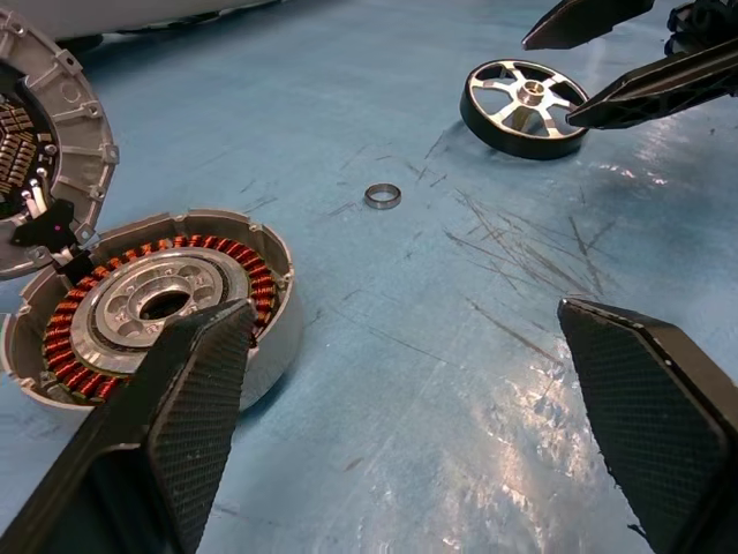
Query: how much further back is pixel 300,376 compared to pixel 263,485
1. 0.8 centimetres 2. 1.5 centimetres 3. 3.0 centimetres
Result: 3.
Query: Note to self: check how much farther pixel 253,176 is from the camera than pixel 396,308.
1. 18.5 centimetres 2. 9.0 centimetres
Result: 2.
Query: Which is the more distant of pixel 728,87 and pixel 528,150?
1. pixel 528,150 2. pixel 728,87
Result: 1.
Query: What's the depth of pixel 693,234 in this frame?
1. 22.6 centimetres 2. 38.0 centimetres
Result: 1.
